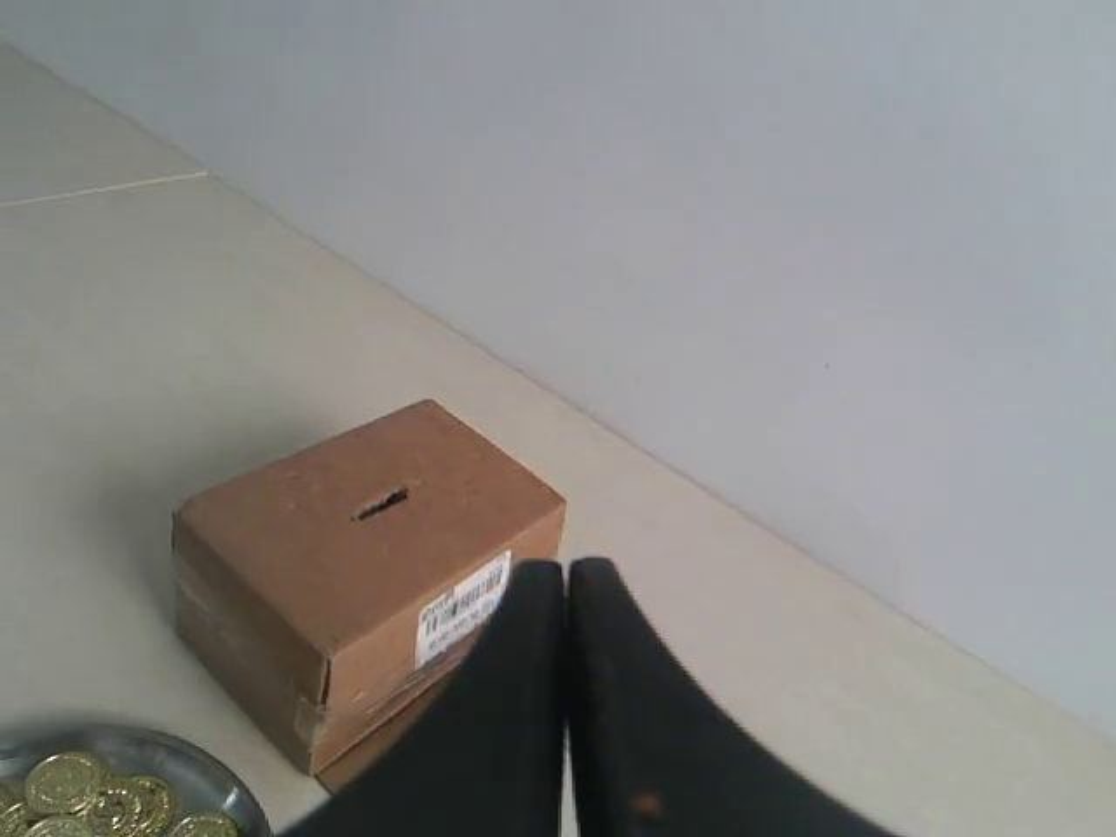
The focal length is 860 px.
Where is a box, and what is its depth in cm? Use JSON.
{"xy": [333, 558], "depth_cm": 46.9}
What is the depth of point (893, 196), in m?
0.60
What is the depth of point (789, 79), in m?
0.62
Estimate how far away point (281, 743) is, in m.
0.48
